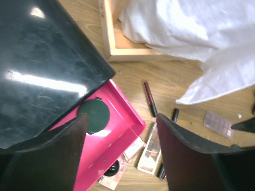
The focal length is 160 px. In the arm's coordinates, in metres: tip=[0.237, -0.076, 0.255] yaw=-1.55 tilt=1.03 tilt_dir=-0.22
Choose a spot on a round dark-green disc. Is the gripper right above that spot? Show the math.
Round dark-green disc: pixel (94, 116)
Spot straight below the gripper: (100, 116)
Gap right in the picture ~ -0.009 m
Gap up in the picture ~ 0.001 m
Picture right, in the arm's axes = (cos(yaw), sin(yaw)) = (cos(-1.55), sin(-1.55)) = (0.021, -1.000)
Picture up, in the arm's axes = (-sin(yaw), cos(yaw)) = (1.000, 0.021)
Move = gap right * picture right + gap up * picture up = -0.009 * (0.021, -1.000) + 0.001 * (1.000, 0.021) = (0.001, 0.009) m
Target = tip + move = (0.237, -0.076) + (0.001, 0.009) = (0.238, -0.067) m
Distance to move = sqrt(0.001**2 + 0.009**2) = 0.009 m
Lined up (within 0.02 m)? 0.009 < 0.02, so yes
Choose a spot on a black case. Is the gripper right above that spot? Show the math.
Black case: pixel (43, 68)
Spot straight below the gripper: (100, 116)
Gap right in the picture ~ -0.077 m
Gap up in the picture ~ 0.057 m
Picture right, in the arm's axes = (cos(yaw), sin(yaw)) = (cos(-1.55), sin(-1.55)) = (0.021, -1.000)
Picture up, in the arm's axes = (-sin(yaw), cos(yaw)) = (1.000, 0.021)
Move = gap right * picture right + gap up * picture up = -0.077 * (0.021, -1.000) + 0.057 * (1.000, 0.021) = (0.055, 0.078) m
Target = tip + move = (0.237, -0.076) + (0.055, 0.078) = (0.292, 0.002) m
Distance to move = sqrt(0.055**2 + 0.078**2) = 0.095 m
Lined up (within 0.02 m)? 0.095 >= 0.02, so no
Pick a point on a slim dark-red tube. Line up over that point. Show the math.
Slim dark-red tube: pixel (150, 98)
Spot straight below the gripper: (100, 116)
Gap right in the picture ~ 0.159 m
Gap up in the picture ~ 0.048 m
Picture right, in the arm's axes = (cos(yaw), sin(yaw)) = (cos(-1.55), sin(-1.55)) = (0.021, -1.000)
Picture up, in the arm's axes = (-sin(yaw), cos(yaw)) = (1.000, 0.021)
Move = gap right * picture right + gap up * picture up = 0.159 * (0.021, -1.000) + 0.048 * (1.000, 0.021) = (0.051, -0.158) m
Target = tip + move = (0.237, -0.076) + (0.051, -0.158) = (0.288, -0.234) m
Distance to move = sqrt(0.051**2 + (-0.158)**2) = 0.166 m
Lined up before moving (within 0.02 m)? 0.166 >= 0.02, so no
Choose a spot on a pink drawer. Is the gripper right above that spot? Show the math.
Pink drawer: pixel (130, 118)
Spot straight below the gripper: (100, 116)
Gap right in the picture ~ 0.054 m
Gap up in the picture ~ -0.003 m
Picture right, in the arm's axes = (cos(yaw), sin(yaw)) = (cos(-1.55), sin(-1.55)) = (0.021, -1.000)
Picture up, in the arm's axes = (-sin(yaw), cos(yaw)) = (1.000, 0.021)
Move = gap right * picture right + gap up * picture up = 0.054 * (0.021, -1.000) + (-0.003) * (1.000, 0.021) = (-0.002, -0.054) m
Target = tip + move = (0.237, -0.076) + (-0.002, -0.054) = (0.235, -0.130) m
Distance to move = sqrt((-0.002)**2 + (-0.054)**2) = 0.054 m
Lined up (within 0.02 m)? 0.054 >= 0.02, so no
